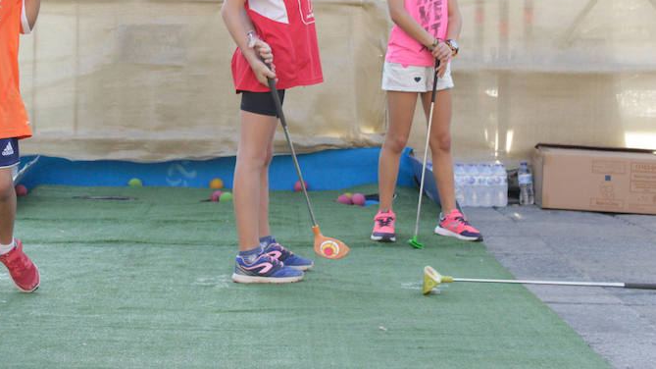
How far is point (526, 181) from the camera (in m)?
5.230
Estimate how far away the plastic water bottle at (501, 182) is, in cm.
518.8
